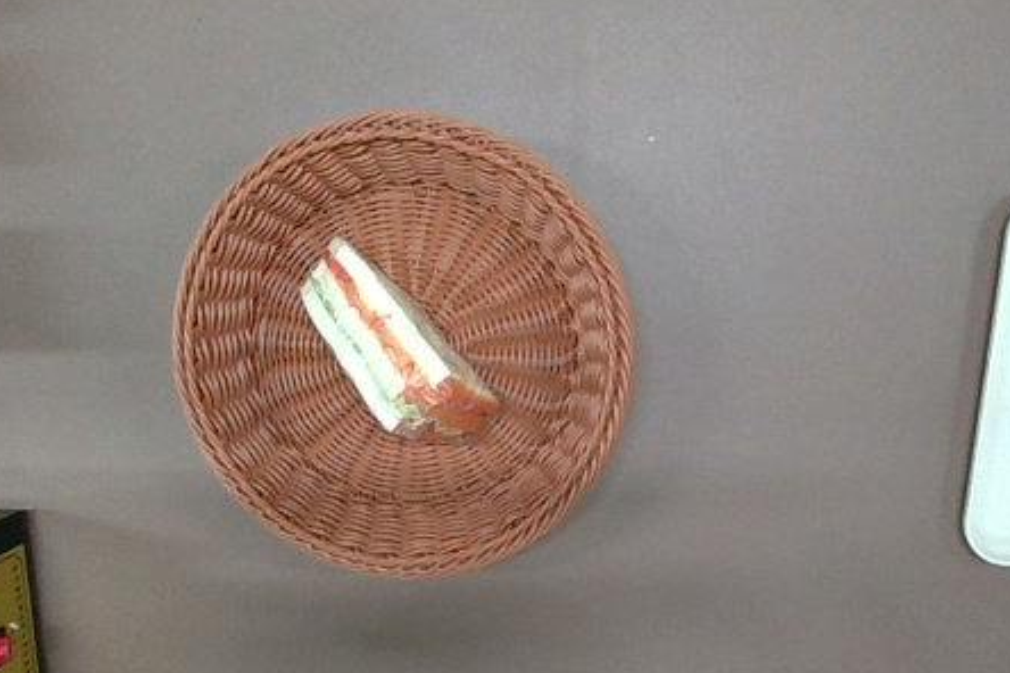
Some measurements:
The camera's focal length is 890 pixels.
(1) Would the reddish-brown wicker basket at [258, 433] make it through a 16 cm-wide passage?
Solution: Nope.
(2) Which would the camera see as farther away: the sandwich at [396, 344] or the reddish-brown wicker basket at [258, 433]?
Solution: The reddish-brown wicker basket.
